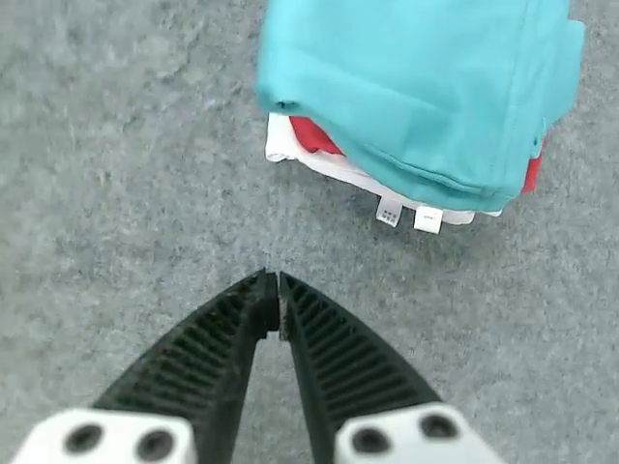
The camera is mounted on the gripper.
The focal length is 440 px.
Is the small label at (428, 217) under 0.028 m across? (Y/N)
Y

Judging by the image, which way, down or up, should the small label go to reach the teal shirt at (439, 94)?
up

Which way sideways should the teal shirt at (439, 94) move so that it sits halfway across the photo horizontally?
left

